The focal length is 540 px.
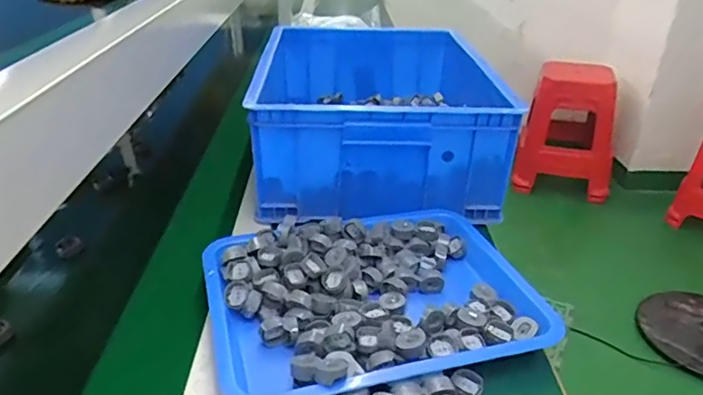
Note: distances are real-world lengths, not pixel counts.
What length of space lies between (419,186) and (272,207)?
198 millimetres

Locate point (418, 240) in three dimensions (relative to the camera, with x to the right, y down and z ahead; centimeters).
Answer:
(8.2, 5.2, 66.2)

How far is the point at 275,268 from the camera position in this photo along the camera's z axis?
0.59 m

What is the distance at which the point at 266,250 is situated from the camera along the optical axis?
0.60 metres

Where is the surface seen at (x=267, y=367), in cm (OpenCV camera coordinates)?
(-7.7, 15.6, 50.0)

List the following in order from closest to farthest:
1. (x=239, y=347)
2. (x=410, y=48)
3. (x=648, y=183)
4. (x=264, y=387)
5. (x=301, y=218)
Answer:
(x=264, y=387)
(x=239, y=347)
(x=301, y=218)
(x=410, y=48)
(x=648, y=183)

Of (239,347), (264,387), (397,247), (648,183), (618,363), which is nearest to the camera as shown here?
(264,387)

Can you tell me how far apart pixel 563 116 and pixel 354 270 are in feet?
5.96

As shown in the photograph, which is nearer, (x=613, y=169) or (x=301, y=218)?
(x=301, y=218)

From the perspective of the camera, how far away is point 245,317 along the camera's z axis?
1.827ft

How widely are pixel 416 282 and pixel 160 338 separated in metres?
0.30

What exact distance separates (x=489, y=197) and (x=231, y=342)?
1.291 feet

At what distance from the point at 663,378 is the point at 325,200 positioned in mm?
1212

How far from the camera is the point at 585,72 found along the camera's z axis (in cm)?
212.2

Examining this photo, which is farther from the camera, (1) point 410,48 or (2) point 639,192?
(2) point 639,192

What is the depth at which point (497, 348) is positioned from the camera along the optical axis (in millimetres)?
496

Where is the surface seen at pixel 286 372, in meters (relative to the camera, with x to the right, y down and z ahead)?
(-0.058, 0.158, 0.491)

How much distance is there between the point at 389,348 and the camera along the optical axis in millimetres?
495

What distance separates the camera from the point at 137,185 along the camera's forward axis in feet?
4.55

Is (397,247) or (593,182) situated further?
(593,182)

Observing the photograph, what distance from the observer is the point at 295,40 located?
1.02 metres

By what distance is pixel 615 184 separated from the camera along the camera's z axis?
7.108ft

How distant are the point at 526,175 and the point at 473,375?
1856 millimetres
